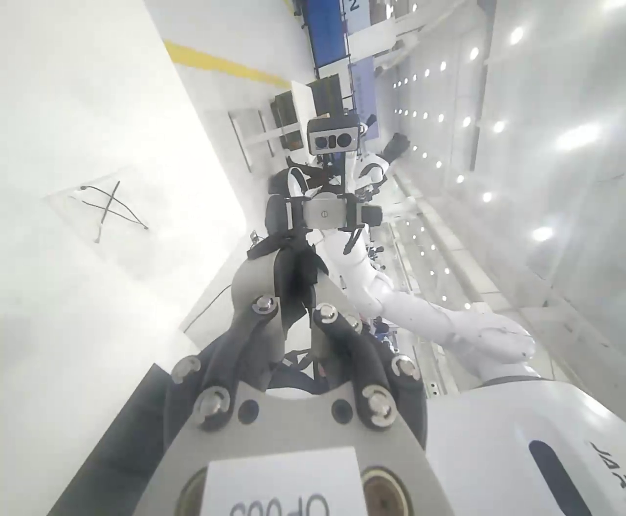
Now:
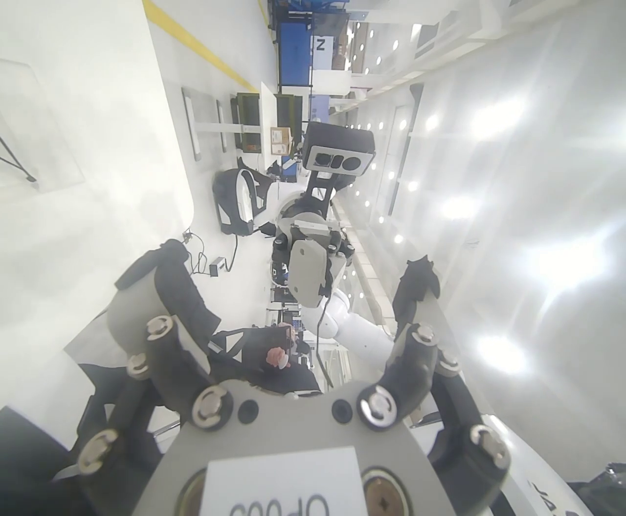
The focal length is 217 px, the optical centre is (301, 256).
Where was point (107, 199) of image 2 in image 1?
[186, 229]
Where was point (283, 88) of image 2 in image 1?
[320, 70]
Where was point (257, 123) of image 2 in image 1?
[295, 120]
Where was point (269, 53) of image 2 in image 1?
[300, 40]
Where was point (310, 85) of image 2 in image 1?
[347, 54]
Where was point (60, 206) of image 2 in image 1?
[163, 240]
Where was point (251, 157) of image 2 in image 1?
[298, 153]
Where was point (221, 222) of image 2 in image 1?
hidden
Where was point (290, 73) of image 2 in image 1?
[324, 51]
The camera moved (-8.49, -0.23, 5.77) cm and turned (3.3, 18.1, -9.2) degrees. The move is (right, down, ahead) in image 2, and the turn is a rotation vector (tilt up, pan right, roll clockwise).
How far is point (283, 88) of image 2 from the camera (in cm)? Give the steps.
Same point in image 1: (320, 70)
Lens distortion: small
Without the rotation = (320, 70) rotated by (-3.3, -18.1, 9.2) degrees = (279, 90)
Parallax in x = 279 − 283 = -4 px, too small to triangulate
Depth by eye ≈ 495.5 cm
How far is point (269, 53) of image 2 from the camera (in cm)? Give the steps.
Same point in image 1: (300, 40)
Lens distortion: small
Without the rotation = (300, 40) rotated by (-3.3, -18.1, 9.2) degrees = (265, 55)
Parallax in x = 265 − 269 = -4 px, too small to triangulate
Depth by eye ≈ 446.7 cm
